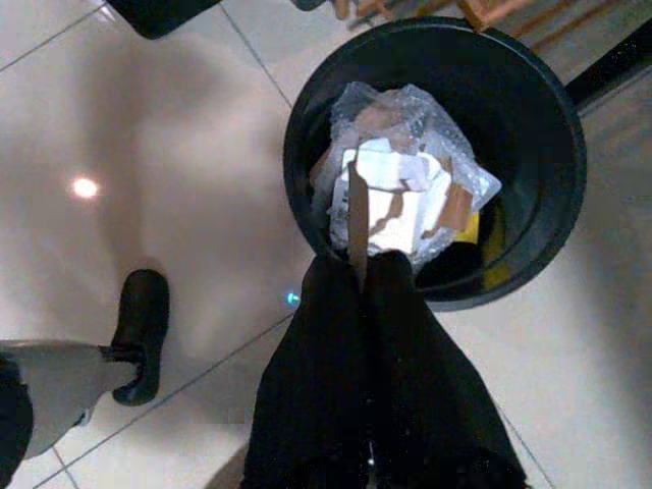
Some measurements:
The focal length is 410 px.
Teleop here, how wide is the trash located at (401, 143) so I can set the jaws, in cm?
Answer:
17.3 cm
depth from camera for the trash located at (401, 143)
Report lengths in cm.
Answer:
42.4 cm
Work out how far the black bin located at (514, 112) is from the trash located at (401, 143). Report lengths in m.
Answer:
0.116 m
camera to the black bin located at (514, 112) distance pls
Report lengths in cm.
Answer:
41.2 cm
